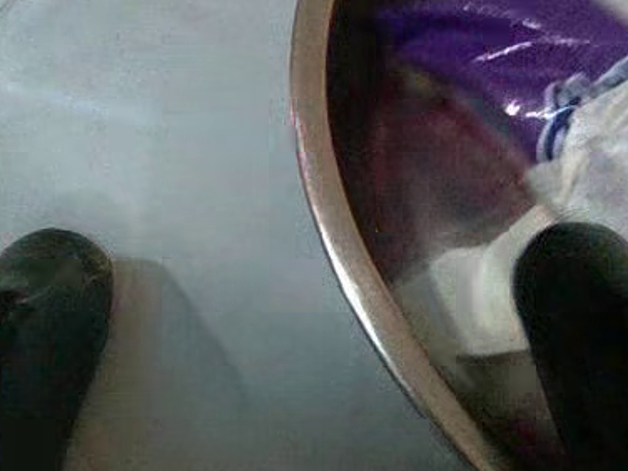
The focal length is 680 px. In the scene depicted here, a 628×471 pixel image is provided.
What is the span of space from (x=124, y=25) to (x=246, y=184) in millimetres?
44

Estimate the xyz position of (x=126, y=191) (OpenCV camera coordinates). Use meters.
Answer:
(-0.032, -0.007, 0.112)

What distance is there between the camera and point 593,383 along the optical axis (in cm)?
8.3

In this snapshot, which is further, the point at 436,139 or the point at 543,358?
the point at 436,139

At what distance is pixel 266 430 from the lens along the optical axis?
98 mm

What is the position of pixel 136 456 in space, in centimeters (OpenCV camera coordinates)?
(-2.4, 3.0, 9.2)

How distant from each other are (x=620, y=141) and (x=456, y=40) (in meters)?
0.034

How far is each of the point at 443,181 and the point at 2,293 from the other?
0.254ft

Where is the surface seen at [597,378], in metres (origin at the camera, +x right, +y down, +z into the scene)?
(0.033, 0.017, 0.082)

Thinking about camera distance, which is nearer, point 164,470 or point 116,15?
point 164,470

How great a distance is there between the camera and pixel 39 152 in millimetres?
113

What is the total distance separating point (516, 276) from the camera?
100 mm

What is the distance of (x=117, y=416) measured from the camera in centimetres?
9.4

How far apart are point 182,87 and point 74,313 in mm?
58

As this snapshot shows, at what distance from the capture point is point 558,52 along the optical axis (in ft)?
0.403

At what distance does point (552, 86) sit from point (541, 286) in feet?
0.147

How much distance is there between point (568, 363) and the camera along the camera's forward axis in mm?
88

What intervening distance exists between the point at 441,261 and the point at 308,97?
39 millimetres

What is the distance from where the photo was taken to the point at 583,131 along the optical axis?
11.9cm

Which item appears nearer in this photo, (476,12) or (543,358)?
(543,358)

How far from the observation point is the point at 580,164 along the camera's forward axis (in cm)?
11.8
